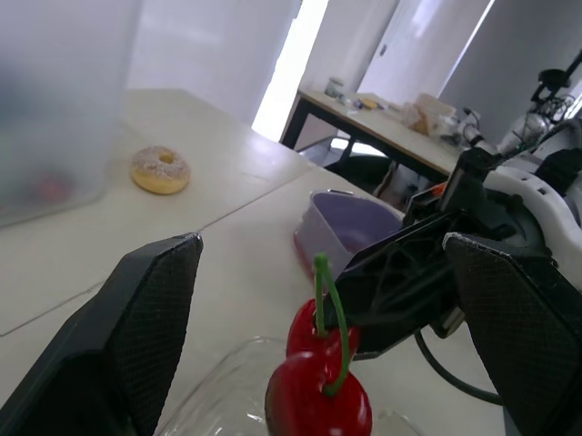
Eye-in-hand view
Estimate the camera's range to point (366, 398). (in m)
0.100 m
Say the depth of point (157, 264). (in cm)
7.2 cm
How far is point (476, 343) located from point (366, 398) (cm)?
3.4 cm
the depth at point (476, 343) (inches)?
3.4 in
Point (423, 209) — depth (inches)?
6.1 in
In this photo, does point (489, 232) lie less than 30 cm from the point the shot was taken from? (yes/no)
Yes
